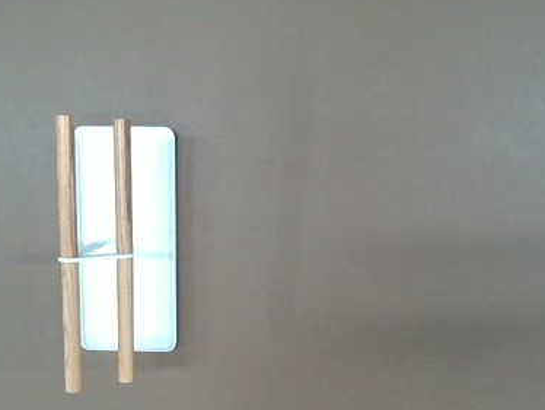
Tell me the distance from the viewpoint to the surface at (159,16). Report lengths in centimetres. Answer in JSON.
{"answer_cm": 60.0}
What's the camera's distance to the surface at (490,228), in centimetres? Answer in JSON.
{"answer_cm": 60.8}
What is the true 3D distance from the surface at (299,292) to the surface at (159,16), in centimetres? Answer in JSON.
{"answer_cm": 32.1}
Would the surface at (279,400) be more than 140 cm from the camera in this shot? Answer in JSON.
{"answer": false}
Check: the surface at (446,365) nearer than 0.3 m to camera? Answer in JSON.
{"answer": false}
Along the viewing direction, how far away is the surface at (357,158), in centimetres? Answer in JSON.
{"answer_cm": 60.5}
